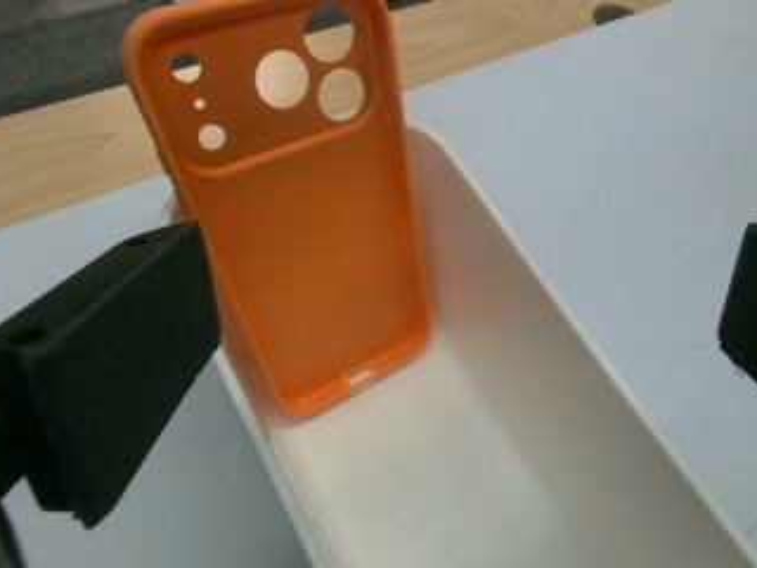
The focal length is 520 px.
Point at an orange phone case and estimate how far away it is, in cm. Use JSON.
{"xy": [287, 171], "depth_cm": 16.4}
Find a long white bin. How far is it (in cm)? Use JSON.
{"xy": [493, 462], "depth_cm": 21.9}
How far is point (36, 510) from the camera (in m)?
0.188
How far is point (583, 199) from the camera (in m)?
0.302
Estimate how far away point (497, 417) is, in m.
0.224
